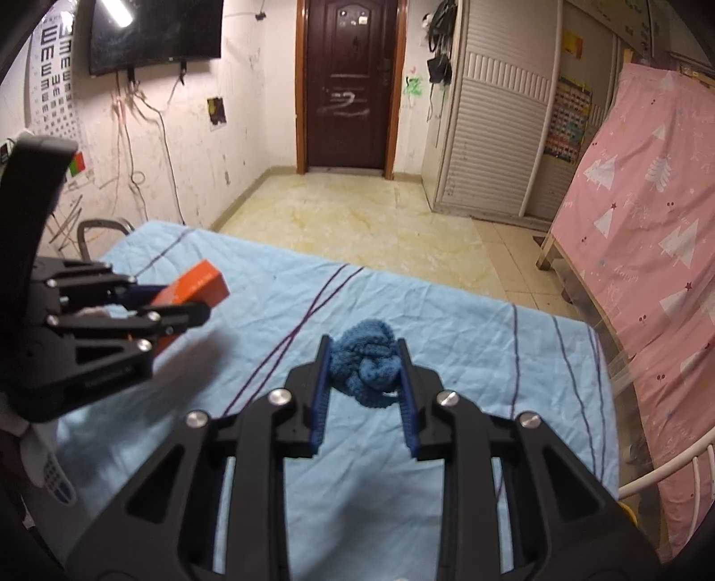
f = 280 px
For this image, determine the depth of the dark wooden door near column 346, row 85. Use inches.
75.6 in.

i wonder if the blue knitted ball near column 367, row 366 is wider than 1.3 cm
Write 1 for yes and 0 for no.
1

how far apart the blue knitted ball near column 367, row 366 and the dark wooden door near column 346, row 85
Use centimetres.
251.1 cm.

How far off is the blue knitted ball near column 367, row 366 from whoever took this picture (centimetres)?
9.3 cm.

